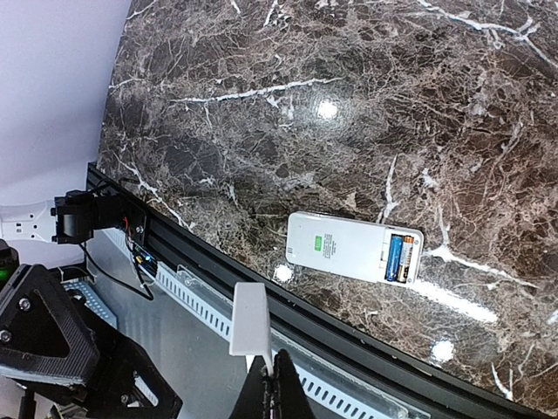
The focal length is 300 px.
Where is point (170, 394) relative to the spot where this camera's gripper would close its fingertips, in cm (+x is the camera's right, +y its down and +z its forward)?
(-5.4, 4.7, 4.1)

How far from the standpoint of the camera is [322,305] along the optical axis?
316mm

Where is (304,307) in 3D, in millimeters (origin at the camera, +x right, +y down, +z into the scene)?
(39, 112, 330)

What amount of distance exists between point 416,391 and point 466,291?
0.413 ft

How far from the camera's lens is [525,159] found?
189 mm

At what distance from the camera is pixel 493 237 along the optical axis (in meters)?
0.212

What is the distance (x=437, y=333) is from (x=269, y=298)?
0.652ft

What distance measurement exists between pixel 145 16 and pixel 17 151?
0.391m

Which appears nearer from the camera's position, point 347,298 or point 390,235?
point 390,235

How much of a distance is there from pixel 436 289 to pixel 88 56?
75.5 centimetres

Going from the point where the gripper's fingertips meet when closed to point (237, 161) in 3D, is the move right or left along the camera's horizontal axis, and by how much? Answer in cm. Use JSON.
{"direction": "left", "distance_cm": 4.2}

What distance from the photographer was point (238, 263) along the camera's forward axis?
0.381 metres

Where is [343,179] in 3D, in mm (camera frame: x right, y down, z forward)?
(73, -31, 291)

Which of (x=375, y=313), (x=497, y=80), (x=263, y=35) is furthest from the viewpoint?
(x=263, y=35)

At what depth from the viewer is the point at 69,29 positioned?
0.464 metres

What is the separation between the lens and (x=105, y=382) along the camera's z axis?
0.149 meters

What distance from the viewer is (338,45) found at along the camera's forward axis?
276mm

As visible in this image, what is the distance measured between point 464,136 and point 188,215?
1.195ft

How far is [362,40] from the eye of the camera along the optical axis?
26.1cm

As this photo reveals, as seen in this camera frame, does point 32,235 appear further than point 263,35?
Yes

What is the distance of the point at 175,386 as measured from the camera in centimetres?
51.0

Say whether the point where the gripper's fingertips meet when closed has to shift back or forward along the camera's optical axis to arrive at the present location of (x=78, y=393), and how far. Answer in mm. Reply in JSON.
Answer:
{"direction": "forward", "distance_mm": 44}

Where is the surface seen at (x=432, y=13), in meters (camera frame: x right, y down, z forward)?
(0.156, -0.189, 0.216)

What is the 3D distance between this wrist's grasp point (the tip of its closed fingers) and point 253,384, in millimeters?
24

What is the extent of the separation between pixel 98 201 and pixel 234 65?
33.3 centimetres

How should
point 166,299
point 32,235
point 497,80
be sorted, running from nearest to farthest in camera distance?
point 497,80
point 32,235
point 166,299

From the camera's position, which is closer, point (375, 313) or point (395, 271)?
point (395, 271)
